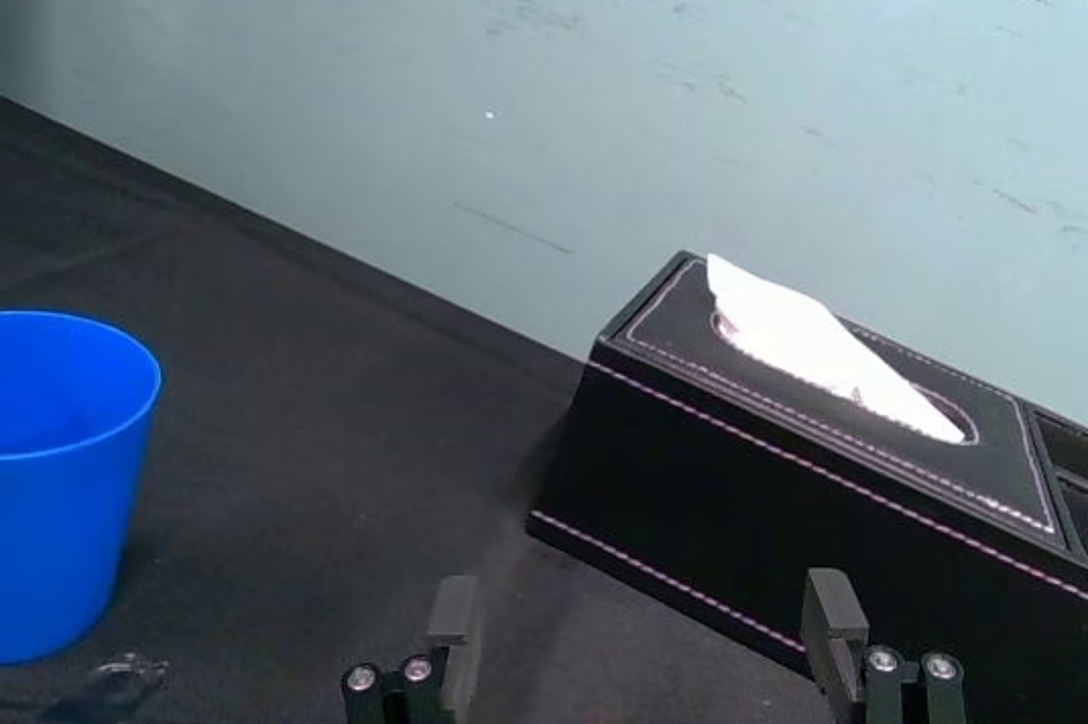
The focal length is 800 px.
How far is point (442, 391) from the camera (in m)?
0.395
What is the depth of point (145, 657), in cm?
23.2
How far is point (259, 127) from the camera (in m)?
0.786
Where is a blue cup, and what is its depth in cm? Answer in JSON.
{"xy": [43, 397], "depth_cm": 23.2}
